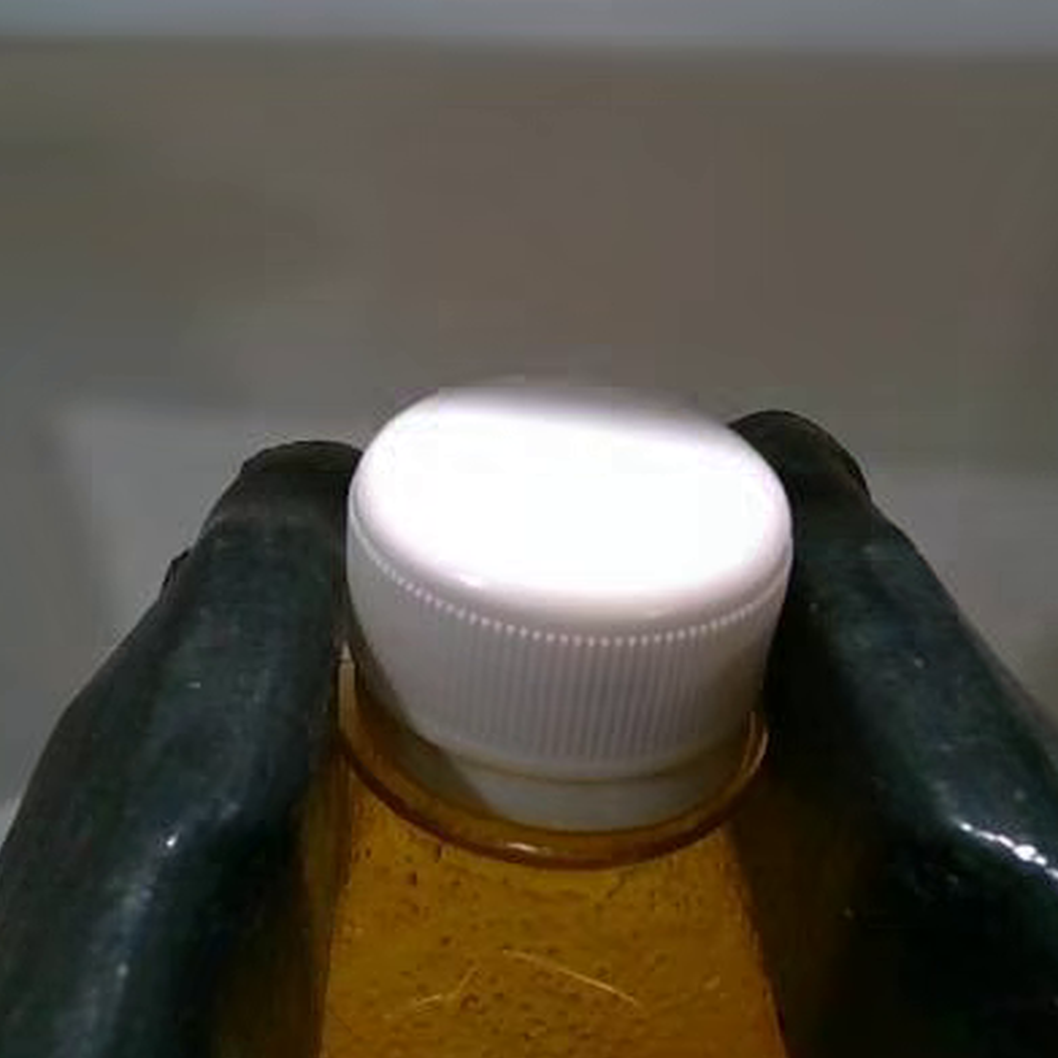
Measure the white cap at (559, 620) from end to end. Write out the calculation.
Physical size ≈ 2.8 cm
Endpoints: (536, 823), (585, 399)
Apparent size = sqrt((585 - 536)^2 + (823 - 399)^2) = 427 px
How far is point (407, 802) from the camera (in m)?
0.067
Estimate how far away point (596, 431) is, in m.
0.074
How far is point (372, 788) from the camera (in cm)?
6.8
